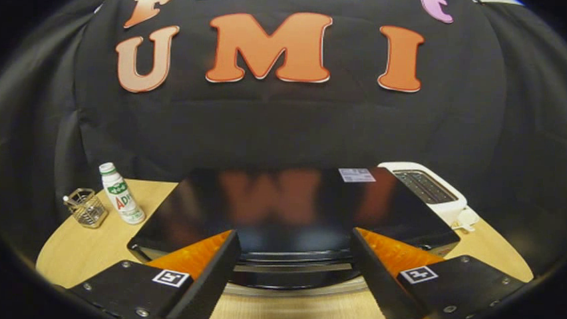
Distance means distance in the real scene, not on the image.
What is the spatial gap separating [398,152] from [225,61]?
2.214 feet

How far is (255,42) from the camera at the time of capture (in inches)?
21.58

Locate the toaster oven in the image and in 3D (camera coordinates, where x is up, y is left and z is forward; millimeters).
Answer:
(296,210), at (-68, -15, 247)

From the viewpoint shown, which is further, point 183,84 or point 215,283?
point 183,84

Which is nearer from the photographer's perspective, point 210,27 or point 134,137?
point 210,27

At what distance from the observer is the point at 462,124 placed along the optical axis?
24.08 inches

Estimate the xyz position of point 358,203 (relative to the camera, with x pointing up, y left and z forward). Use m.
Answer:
(-0.064, -0.094, 0.257)

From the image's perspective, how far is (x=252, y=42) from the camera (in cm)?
54.9

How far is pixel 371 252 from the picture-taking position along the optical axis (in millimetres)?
107

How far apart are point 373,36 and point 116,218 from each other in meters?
0.957

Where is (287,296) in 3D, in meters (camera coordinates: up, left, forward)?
(-0.236, -0.003, 0.266)

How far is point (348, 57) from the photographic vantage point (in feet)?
1.825

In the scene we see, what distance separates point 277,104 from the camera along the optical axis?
642 millimetres

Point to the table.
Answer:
(83, 246)

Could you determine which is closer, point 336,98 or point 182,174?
point 336,98

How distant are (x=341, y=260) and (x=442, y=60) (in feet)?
2.547

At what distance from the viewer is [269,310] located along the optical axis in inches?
9.53

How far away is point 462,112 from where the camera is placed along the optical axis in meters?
0.591

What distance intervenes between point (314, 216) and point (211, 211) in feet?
0.394
